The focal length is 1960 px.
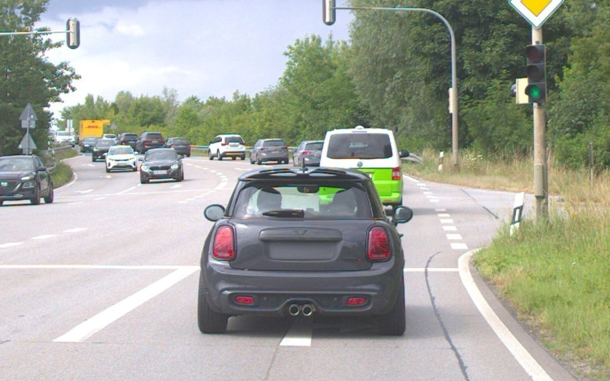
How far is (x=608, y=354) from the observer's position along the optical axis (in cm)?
1455

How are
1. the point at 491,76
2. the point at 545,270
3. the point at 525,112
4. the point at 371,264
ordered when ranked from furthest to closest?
the point at 491,76 > the point at 525,112 > the point at 545,270 > the point at 371,264

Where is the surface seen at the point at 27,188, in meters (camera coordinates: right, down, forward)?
(-8.42, -0.05, 59.47)

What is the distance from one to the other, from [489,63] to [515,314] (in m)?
60.2

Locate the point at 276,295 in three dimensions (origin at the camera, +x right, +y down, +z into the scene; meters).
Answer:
(-0.22, 0.83, 15.49)

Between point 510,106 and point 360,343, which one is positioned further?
point 510,106

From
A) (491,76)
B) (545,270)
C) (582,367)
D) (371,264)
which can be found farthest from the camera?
(491,76)

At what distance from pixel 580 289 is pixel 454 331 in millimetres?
3250

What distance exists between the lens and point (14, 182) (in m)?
59.6

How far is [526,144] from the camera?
67208 mm

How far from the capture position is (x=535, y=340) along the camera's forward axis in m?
16.3

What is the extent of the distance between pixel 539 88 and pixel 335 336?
63791mm

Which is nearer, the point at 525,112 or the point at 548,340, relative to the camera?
the point at 548,340

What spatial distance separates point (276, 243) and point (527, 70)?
2532 inches

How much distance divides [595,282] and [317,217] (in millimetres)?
6470

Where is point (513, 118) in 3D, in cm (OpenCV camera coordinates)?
(717, -244, 6754)

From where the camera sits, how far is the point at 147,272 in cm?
2479

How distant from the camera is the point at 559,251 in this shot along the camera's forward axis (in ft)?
85.0

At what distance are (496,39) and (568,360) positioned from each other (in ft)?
214

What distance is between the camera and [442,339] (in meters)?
16.4

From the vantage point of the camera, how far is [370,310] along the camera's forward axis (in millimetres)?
15476

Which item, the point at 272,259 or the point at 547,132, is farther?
the point at 547,132

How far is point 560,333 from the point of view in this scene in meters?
16.8
